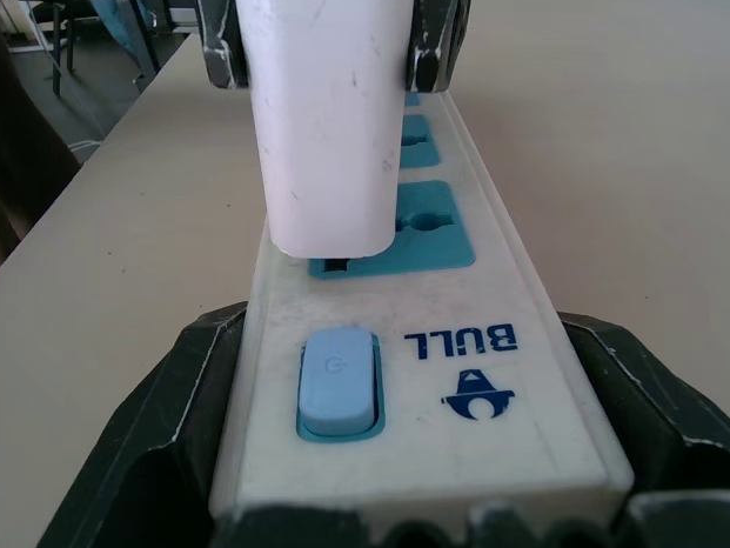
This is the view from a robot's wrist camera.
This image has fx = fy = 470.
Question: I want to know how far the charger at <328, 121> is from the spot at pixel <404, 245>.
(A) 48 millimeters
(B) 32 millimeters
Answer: B

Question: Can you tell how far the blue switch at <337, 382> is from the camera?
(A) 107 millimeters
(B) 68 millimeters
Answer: B

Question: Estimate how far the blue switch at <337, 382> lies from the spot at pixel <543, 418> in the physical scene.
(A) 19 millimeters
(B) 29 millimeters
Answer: B

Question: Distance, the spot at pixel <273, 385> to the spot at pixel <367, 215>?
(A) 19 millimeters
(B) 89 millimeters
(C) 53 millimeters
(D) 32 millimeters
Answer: D

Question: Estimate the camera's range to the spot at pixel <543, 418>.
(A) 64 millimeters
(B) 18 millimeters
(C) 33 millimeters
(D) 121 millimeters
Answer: A

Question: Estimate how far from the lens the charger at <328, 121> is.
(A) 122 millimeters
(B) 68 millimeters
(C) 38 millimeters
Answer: B

